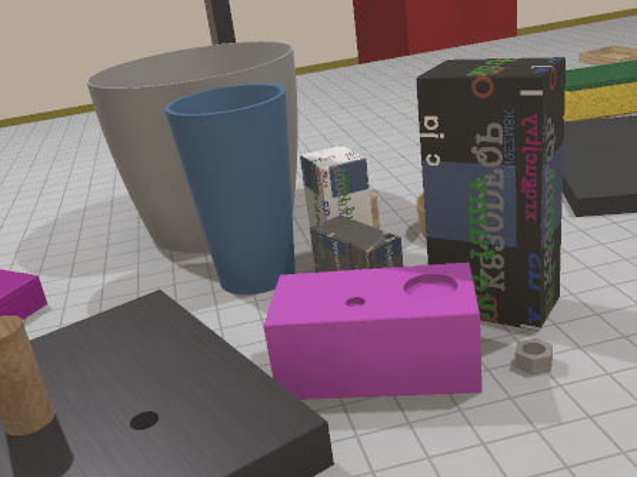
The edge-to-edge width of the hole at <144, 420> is 12mm.
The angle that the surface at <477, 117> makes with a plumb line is 0°.
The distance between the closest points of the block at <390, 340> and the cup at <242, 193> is 61mm.
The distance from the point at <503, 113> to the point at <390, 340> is 113mm.
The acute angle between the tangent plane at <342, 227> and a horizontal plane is 0°.
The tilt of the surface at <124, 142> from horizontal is 84°.
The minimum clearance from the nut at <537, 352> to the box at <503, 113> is 19mm.
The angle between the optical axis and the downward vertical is 67°.
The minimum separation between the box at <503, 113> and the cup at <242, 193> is 87mm.
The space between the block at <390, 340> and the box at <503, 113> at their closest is 13mm.
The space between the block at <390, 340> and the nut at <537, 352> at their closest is 17mm.
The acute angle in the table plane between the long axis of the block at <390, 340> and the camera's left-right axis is 6°.
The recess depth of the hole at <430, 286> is 4mm.
